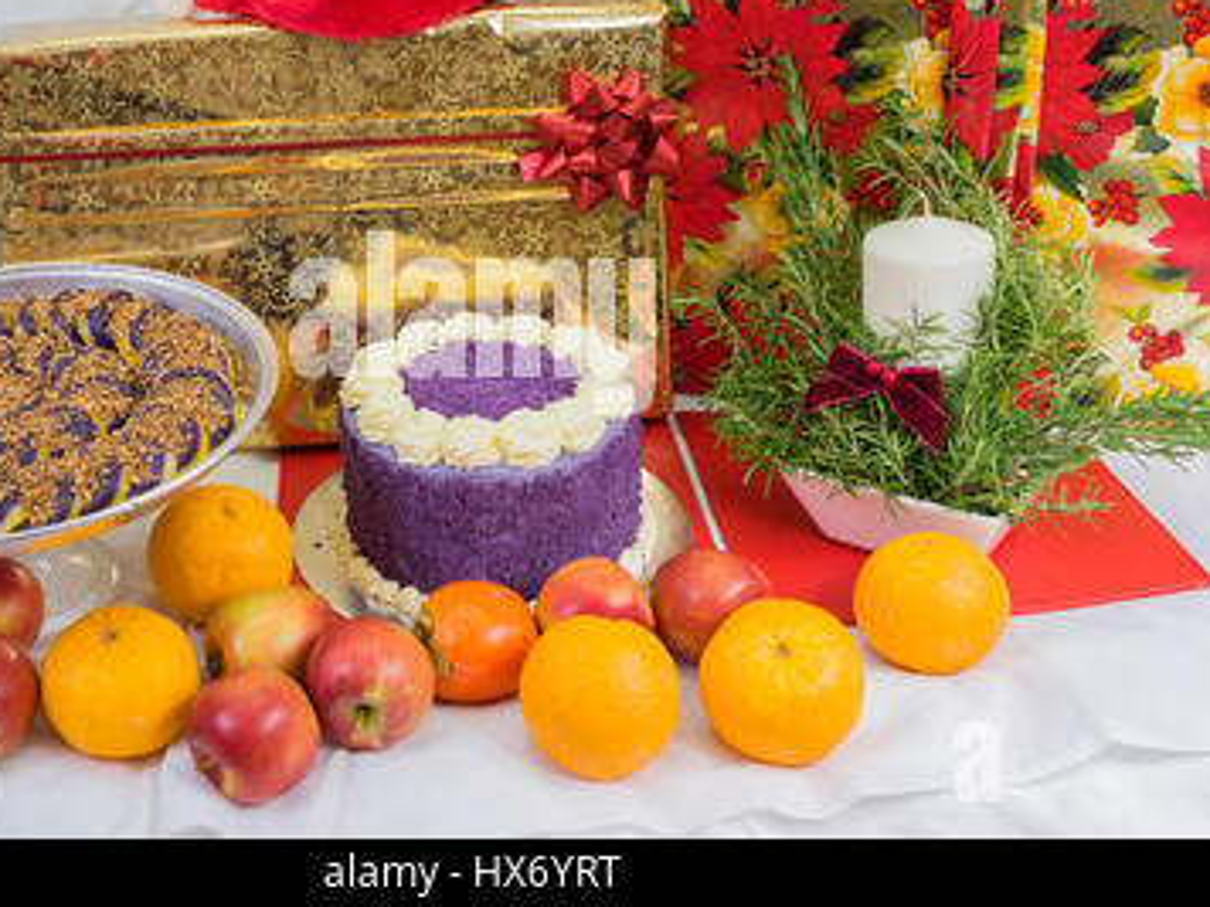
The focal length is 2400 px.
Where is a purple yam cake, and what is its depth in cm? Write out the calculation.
Location: (491, 453)
Edge pixels: (344, 463), (640, 443)
Size in pixels = √((640 - 344)² + (463 - 443)²) = 297 px
Actual size ≈ 14.4 cm
Distance from the camera = focal length · actual size / size in pixels = 2400 · 14.4 / 297 = 116.4 cm
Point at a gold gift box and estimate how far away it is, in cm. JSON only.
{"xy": [327, 171], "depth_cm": 128.2}
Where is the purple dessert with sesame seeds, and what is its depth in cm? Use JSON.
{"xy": [11, 416], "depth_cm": 111.1}
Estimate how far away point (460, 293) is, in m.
1.32
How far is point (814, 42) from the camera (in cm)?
128.8
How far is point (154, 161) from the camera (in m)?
1.28
